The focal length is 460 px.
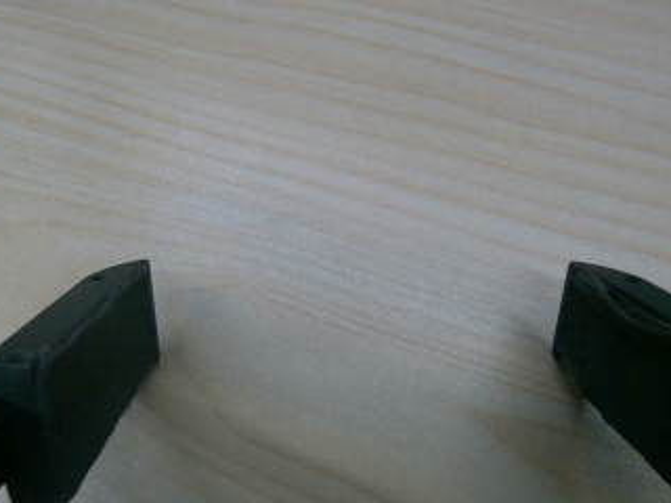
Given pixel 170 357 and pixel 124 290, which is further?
pixel 170 357

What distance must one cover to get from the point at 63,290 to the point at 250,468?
6.0cm

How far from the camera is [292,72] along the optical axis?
142mm

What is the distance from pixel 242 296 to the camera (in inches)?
4.17

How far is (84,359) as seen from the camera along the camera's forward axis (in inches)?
2.42

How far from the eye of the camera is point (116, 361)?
0.227ft

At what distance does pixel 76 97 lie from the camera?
134 millimetres

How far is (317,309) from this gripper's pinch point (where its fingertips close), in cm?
1.3

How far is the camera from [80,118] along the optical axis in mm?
130

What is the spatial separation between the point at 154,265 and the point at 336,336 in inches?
1.86

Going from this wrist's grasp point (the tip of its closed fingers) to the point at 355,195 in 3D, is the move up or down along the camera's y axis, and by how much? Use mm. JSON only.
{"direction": "up", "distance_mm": 21}

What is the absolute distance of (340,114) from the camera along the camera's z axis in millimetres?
134

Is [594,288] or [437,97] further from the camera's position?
[437,97]

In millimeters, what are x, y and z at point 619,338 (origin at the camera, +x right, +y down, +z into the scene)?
(44, 13, 72)

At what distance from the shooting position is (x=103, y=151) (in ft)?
0.41

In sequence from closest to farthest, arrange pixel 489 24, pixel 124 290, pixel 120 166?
pixel 124 290, pixel 120 166, pixel 489 24

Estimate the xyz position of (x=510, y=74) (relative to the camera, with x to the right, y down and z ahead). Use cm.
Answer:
(5.5, -5.6, 14.5)

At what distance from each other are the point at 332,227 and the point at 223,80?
6.3 cm

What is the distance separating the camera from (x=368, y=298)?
4.21 inches

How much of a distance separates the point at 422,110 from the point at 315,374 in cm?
8.4

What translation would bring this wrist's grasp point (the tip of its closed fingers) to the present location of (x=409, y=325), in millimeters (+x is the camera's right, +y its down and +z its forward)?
(13, 10, -8)

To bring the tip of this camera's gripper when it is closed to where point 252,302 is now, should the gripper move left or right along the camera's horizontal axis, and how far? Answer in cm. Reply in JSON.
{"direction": "left", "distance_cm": 2.3}

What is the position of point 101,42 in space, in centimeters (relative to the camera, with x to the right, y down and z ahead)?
(-7.8, -6.9, 14.7)

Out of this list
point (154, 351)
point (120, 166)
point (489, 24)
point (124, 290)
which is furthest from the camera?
point (489, 24)

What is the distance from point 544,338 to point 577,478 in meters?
0.03

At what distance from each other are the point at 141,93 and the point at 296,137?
51mm

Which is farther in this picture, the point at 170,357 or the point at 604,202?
the point at 604,202
